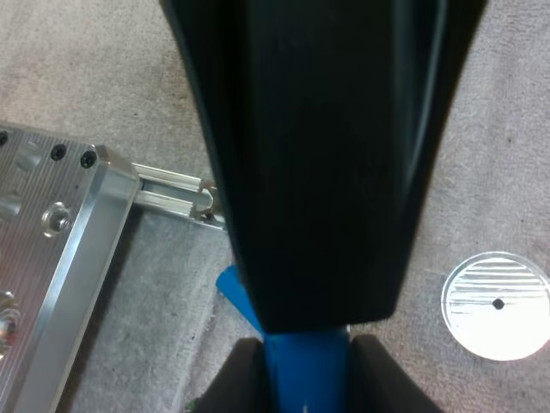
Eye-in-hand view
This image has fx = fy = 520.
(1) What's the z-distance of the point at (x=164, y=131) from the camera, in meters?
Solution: 0.356 m.
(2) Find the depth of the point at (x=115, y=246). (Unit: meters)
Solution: 0.315 m.
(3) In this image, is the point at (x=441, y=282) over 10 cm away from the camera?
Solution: Yes.
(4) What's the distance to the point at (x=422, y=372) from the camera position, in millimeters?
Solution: 268 mm.
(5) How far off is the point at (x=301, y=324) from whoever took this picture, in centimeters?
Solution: 8.0 cm.
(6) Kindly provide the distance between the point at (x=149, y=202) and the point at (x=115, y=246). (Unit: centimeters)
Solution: 3.3 cm.
